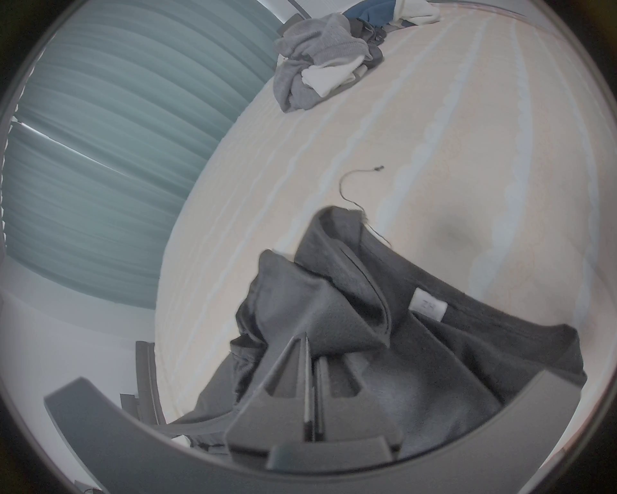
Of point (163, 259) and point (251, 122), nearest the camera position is point (251, 122).
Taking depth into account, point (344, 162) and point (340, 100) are 14 centimetres apart.
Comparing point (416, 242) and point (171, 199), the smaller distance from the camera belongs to point (416, 242).
